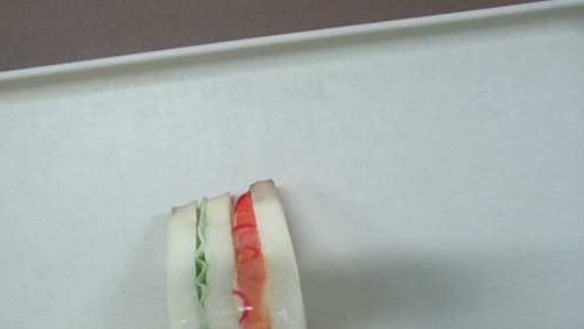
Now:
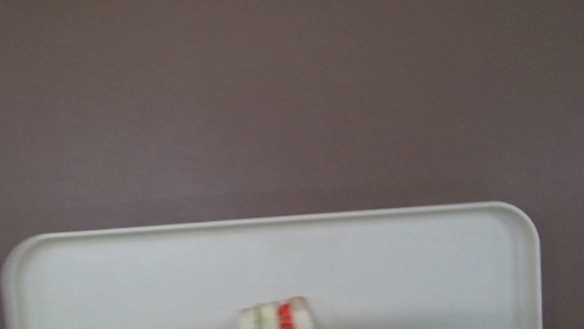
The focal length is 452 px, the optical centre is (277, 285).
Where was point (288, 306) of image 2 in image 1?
[247, 197]
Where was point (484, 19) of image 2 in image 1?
out of view
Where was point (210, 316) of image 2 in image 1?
[126, 223]
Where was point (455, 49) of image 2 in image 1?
out of view
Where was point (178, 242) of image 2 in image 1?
[62, 105]
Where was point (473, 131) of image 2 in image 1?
out of view
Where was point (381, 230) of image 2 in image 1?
[391, 65]
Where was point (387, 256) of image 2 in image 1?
[402, 109]
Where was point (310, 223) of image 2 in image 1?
[273, 60]
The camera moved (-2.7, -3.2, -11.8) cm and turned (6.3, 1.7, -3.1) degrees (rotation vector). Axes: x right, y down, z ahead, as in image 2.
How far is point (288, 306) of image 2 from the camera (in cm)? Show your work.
Same point in image 1: (247, 197)
Lens distortion: small
With the camera's turn undone = (247, 197) rotated by (-6.3, -1.7, 3.1) degrees = (237, 246)
Shift in y = 246 - 306 = -60 px
Pixels from centre = 246 - 285 = -39 px
Depth = (focal length · move down - pixels from centre · move ahead) / shift = (452 · (-3.2) - (-39) · (-11.8)) / (-60) = (-1446.4 - 460.2) / (-60) = -1906.6 / (-60) = 31.8 cm
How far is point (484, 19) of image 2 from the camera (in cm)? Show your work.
Same point in image 1: out of view, so can't triangulate
Depth by eye ≈ 32.2 cm
